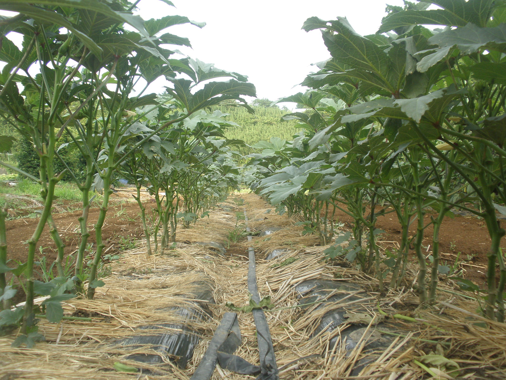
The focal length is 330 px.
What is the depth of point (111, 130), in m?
1.12
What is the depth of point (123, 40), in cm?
88.4
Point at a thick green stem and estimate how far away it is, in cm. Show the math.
Pixel: (32, 254)
Opposite edges: (21, 332), (52, 157)
Apparent size = √((52 − 21)² + (332 − 157)²) = 178 px
Real size ≈ 45.0 cm
Depth = focal length × real size ÷ apparent size = 330 × 45.0 ÷ 178 = 83.4 cm
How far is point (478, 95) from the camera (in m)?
0.87
